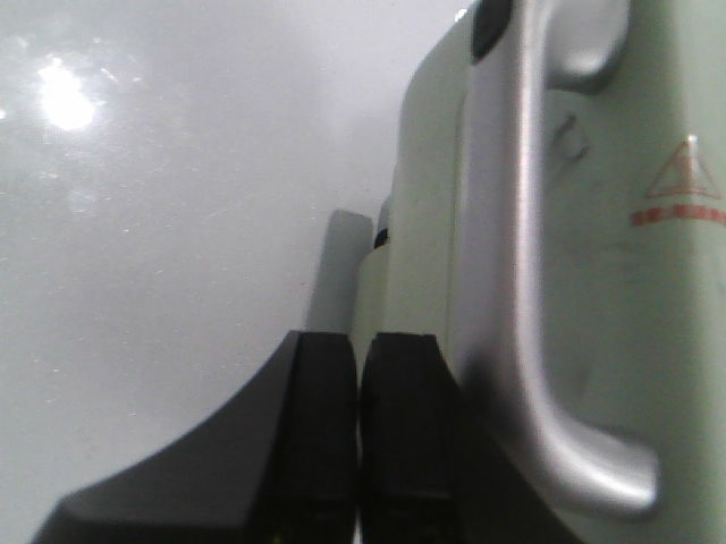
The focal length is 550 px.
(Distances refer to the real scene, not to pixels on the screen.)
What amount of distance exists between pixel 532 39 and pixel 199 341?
23.7 centimetres

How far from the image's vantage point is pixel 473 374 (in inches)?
4.50

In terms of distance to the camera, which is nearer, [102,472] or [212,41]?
[102,472]

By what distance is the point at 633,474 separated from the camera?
10.4cm

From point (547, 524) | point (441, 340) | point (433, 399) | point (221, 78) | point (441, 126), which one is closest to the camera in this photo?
point (547, 524)

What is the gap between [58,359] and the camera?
26.6cm

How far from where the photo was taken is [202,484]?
6.7 cm

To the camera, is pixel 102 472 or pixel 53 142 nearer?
pixel 102 472

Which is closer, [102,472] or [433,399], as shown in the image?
[433,399]

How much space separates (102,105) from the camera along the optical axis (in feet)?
1.005

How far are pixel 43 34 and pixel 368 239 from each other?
0.220m

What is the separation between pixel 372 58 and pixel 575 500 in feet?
1.225

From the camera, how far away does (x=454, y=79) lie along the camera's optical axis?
0.197 metres

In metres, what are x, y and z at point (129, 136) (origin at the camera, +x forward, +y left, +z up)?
(0.310, 0.130, 0.061)

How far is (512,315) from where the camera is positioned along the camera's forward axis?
11.1cm

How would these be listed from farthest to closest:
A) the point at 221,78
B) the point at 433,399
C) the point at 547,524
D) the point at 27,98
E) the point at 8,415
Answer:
1. the point at 221,78
2. the point at 27,98
3. the point at 8,415
4. the point at 433,399
5. the point at 547,524

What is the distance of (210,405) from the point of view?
0.298 m

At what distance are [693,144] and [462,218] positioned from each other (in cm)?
5.5

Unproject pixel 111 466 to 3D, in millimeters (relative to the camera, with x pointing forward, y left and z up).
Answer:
(267, 120, -105)

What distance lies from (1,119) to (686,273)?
0.993 ft

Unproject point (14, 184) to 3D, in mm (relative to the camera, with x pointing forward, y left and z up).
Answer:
(274, 171, 31)

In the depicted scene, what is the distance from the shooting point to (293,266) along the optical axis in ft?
1.127

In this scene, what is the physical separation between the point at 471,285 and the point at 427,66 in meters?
0.129
